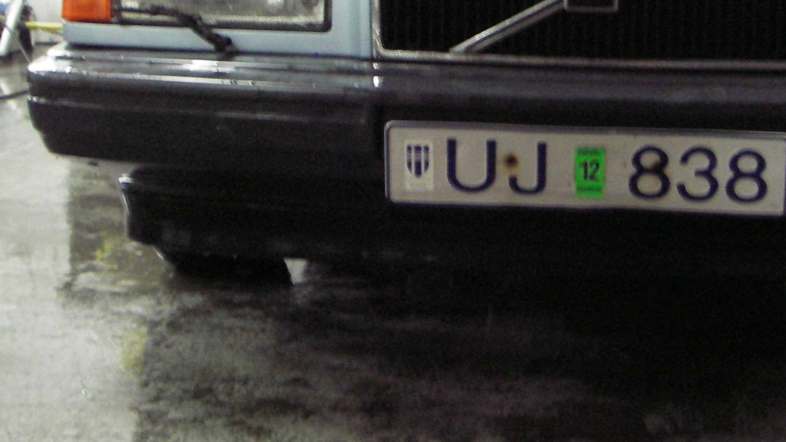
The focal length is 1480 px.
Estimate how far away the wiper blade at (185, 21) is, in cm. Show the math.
Endpoints: (139, 9), (232, 53)
Physical size ≈ 14.1 cm
Size in pixels = √((232 − 139)² + (53 − 9)²) = 103 px
Depth = focal length × physical size / size in pixels = 1480 × 14.1 / 103 = 202.6 cm
